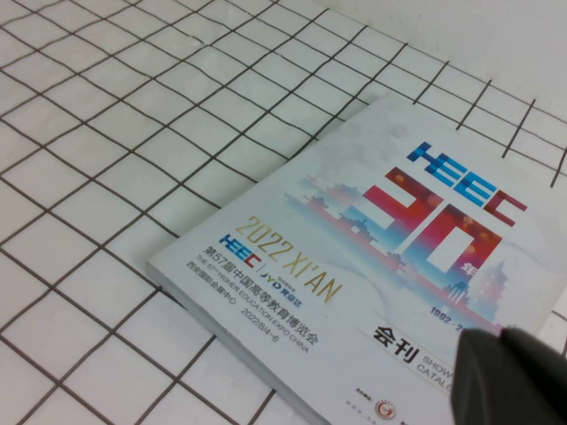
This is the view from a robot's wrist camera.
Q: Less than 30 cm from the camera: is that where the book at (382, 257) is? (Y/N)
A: N
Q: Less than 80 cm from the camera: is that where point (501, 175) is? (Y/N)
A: Y
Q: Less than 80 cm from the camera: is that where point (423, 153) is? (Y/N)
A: Y
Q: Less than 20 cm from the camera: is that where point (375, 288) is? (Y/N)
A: N
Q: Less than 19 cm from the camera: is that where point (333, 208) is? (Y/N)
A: N
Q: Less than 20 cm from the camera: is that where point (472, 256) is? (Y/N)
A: N
